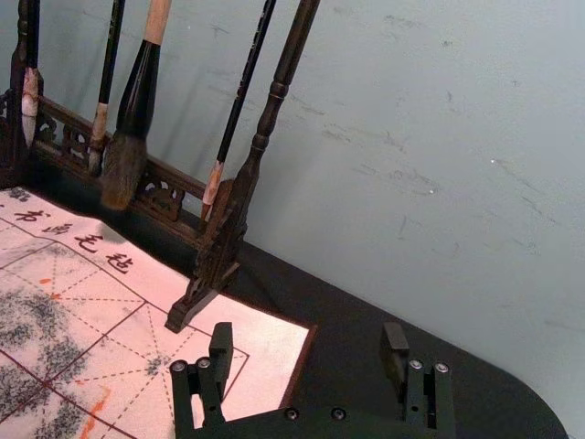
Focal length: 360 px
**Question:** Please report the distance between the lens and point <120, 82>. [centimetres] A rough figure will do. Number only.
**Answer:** 44

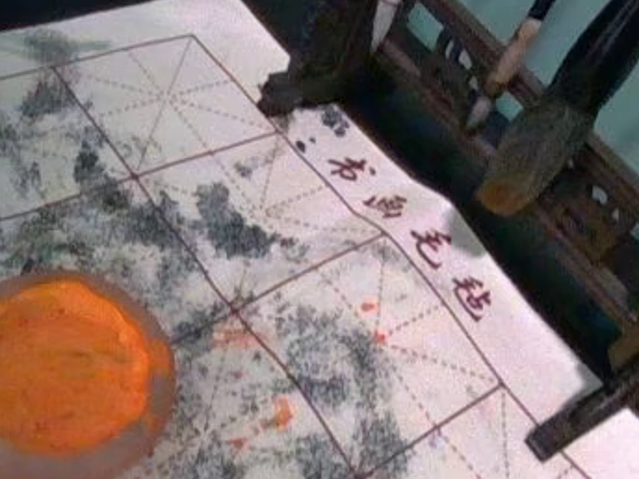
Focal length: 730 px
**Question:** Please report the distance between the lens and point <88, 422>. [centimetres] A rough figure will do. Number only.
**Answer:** 28

